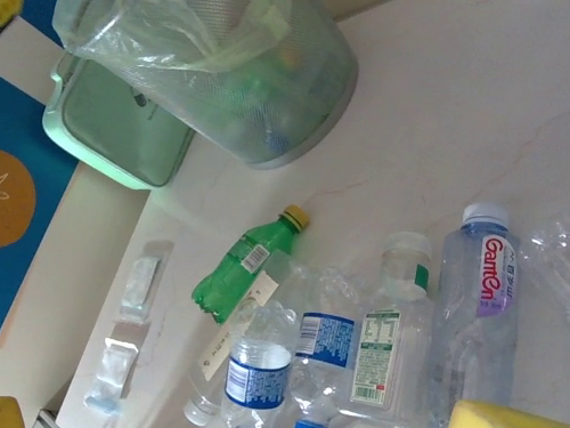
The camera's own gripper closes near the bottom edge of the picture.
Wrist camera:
**Please report the left/right offset of the green bottle from the gripper. Tell me briefly.**
Best guess: 0.009 meters left.

**Please report the left/right offset of the white cap at (x=494, y=214) from the gripper. Tell me briefly.**
Best guess: 0.202 meters right.

**Please report the left/right offset of the yellow cap at (x=293, y=214) from the gripper. Tell me briefly.**
Best guess: 0.069 meters right.

